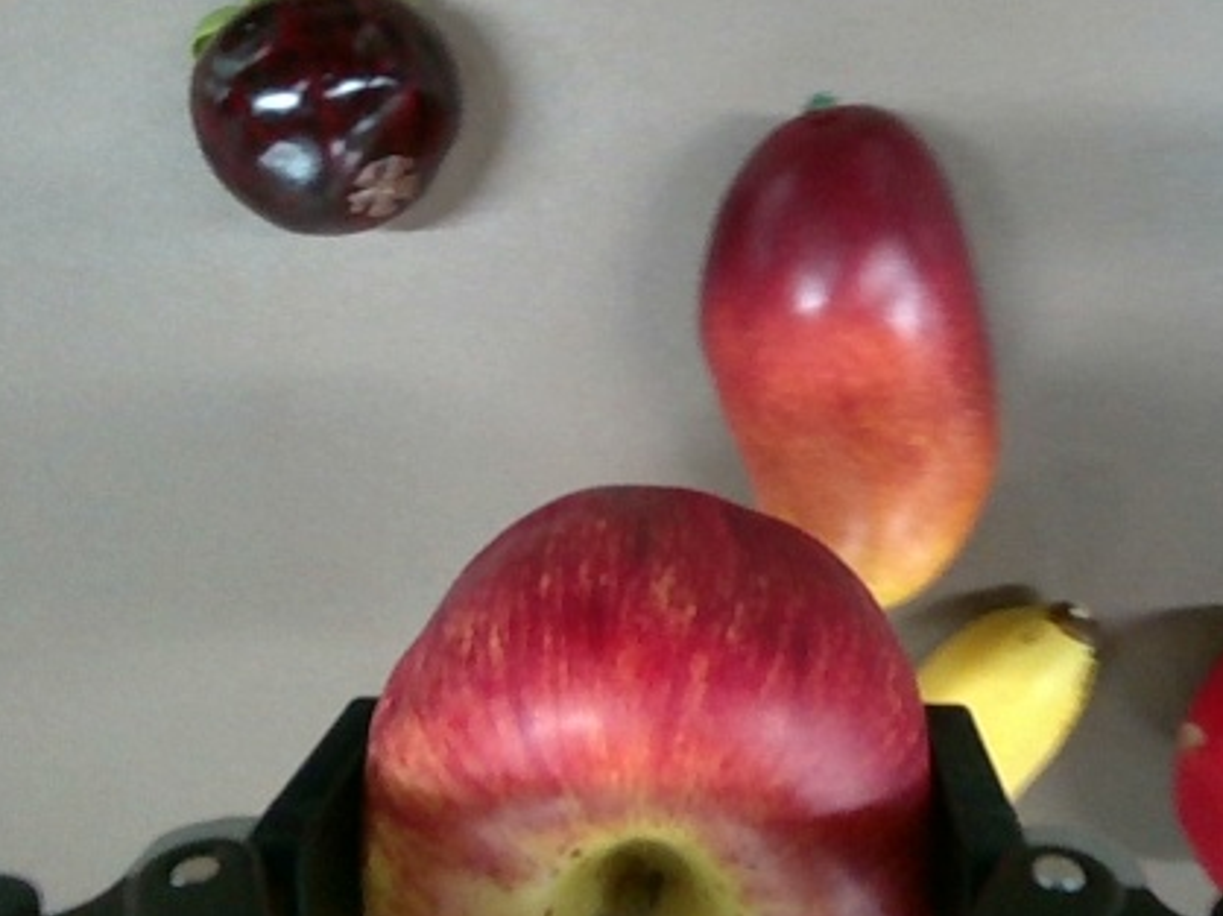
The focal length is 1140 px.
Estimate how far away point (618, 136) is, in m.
0.297
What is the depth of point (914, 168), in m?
0.255
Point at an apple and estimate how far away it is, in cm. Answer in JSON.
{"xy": [645, 817], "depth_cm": 12.0}
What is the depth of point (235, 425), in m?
0.315
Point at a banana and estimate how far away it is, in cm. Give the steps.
Position in the image: (1022, 662)
Edge pixels: (976, 621), (1072, 731)
Size in the image = √((1072 − 976)² + (731 − 621)²) = 146 px
Actual size ≈ 3.6 cm
Distance from the camera = focal length × actual size / size in the image = 1140 × 3.6 / 146 = 28.1 cm
